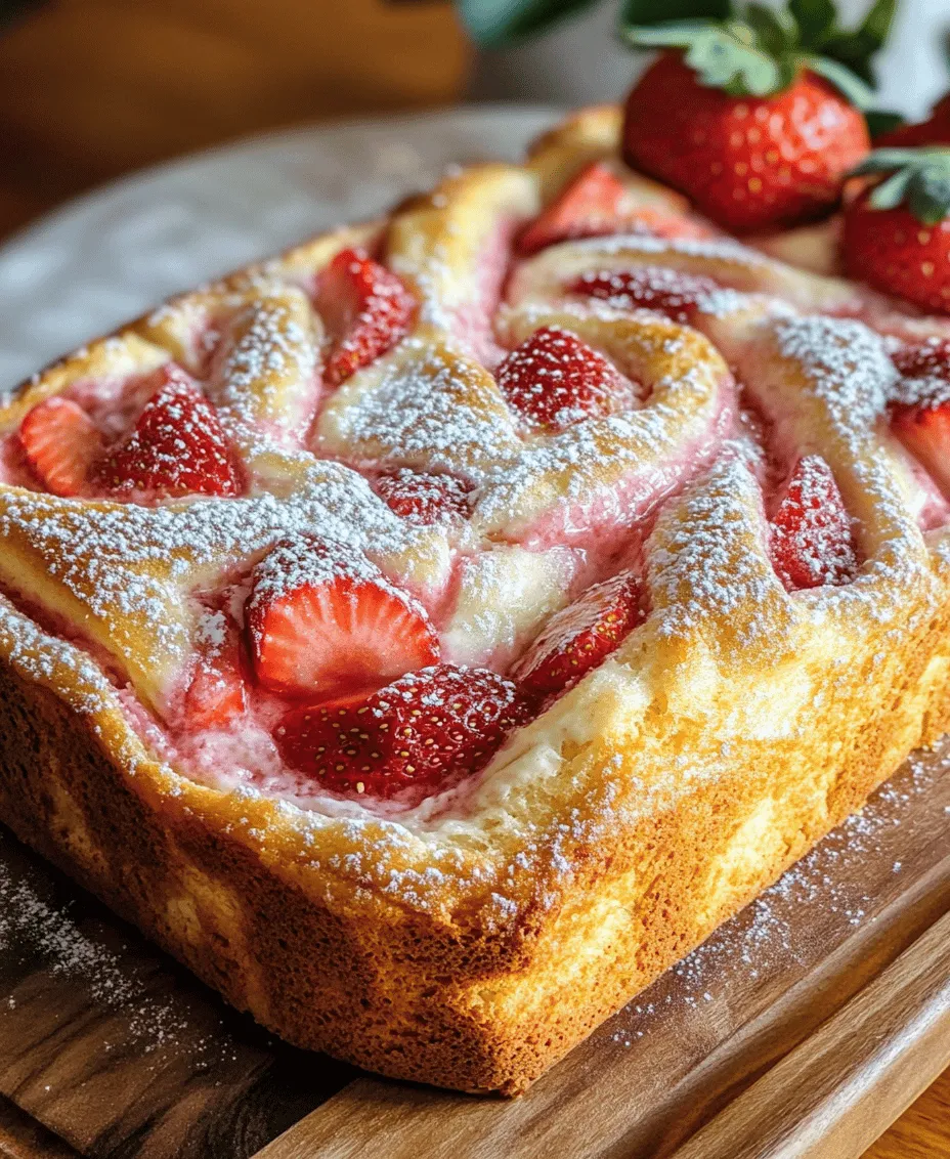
Q: I'm curious how long the red strawberry slice @ (404,731) is. I need it in centimeters. Number only.
A: 3.3
Q: How far away does the red strawberry slice @ (404,731) sit from the point where this was shot? I need it in centimeters. Number only.
A: 31.8
